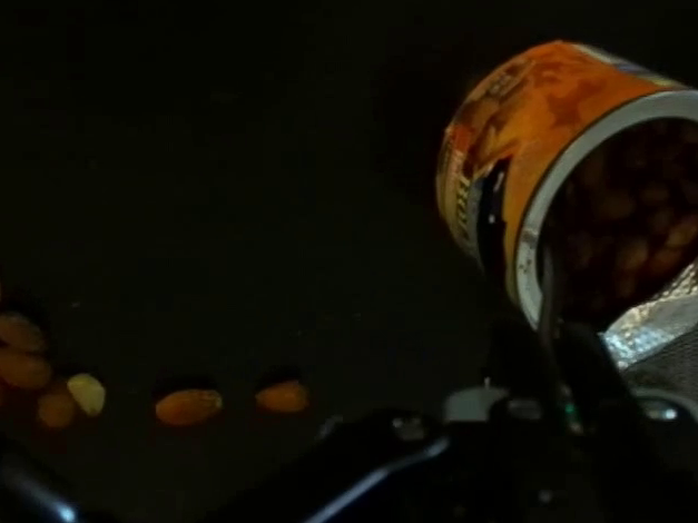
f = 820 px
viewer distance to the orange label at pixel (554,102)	0.20 metres
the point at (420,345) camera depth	0.31 metres
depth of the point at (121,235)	0.25 metres
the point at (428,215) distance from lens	0.28 metres
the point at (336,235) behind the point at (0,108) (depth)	0.05 metres
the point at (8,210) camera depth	0.24 metres
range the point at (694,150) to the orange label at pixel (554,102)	0.04 metres
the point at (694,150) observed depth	0.21 metres
